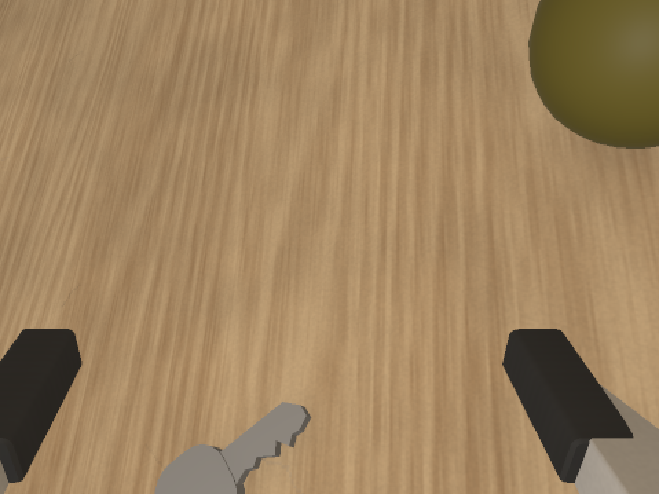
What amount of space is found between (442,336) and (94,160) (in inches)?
5.23

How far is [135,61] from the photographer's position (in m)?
0.199

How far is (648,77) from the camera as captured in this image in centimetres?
9.1

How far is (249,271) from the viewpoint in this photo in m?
0.141

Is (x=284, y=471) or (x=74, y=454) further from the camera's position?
(x=74, y=454)

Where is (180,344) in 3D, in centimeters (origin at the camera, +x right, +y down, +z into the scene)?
(-3.8, 2.5, 13.9)

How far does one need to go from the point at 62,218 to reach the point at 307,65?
94mm

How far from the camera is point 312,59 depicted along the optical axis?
0.538ft

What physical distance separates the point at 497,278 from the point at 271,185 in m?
0.065

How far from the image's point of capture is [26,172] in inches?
7.73

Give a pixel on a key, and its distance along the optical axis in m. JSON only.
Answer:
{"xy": [220, 479], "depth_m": 0.116}

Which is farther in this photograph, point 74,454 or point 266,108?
point 266,108

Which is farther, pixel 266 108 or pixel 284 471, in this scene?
pixel 266 108

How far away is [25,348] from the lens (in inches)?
3.21

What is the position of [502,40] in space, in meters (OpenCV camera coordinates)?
(0.043, -0.051, 0.141)

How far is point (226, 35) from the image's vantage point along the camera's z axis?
0.185 meters

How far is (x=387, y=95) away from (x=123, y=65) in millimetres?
108

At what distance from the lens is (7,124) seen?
0.705 feet

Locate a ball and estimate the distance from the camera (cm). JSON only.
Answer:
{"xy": [639, 39], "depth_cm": 8.9}
